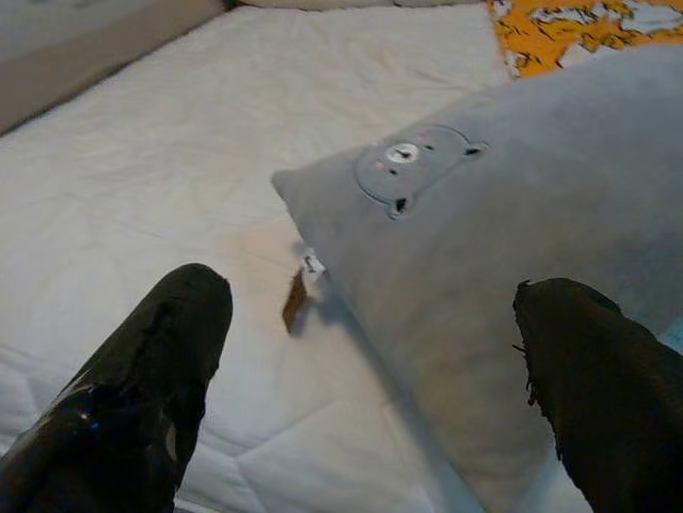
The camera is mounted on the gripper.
> At what distance from the camera does the spot at [642, 125] appear? [inches] Return JSON.
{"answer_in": 10.0}
> At what distance from the camera does the spot at [361, 167] appear? [inches] Return JSON.
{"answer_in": 11.1}
> At what distance from the camera does the small tag seen at [296, 296] appear? [inches] Return JSON.
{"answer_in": 13.8}
